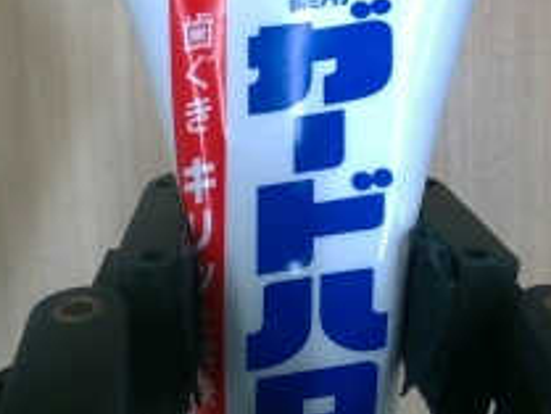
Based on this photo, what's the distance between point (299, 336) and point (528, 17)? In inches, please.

4.3

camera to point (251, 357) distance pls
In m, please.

0.088

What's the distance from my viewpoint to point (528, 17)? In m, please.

0.147

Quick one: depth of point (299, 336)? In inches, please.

3.4

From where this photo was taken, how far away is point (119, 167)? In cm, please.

14.6

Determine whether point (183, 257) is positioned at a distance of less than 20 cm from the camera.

Yes.

